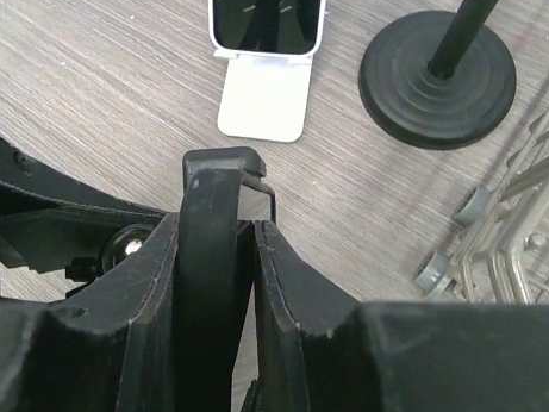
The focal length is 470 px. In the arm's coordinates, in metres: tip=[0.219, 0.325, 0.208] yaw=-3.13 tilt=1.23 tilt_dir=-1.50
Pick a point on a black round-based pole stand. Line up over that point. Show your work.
Black round-based pole stand: at (432, 112)
Where the gripper would land: (220, 230)
Error right in the picture ≈ 0.123 m
Error up in the picture ≈ 0.121 m
Picture right, in the arm's axes = (cos(yaw), sin(yaw)) = (cos(-3.13), sin(-3.13)) = (-1.000, -0.012)
Picture up, in the arm's axes = (-sin(yaw), cos(yaw)) = (0.012, -1.000)
Move = error right × picture right + error up × picture up = 0.123 × (-1.000, -0.012) + 0.121 × (0.012, -1.000) = (-0.122, -0.122) m
New position = tip + move = (0.219, 0.325) + (-0.122, -0.122) = (0.097, 0.203) m
Length of the move = √((-0.122)² + (-0.122)²) = 0.173 m
Already lined up (within 0.02 m)? 0.173 ≥ 0.02, so no
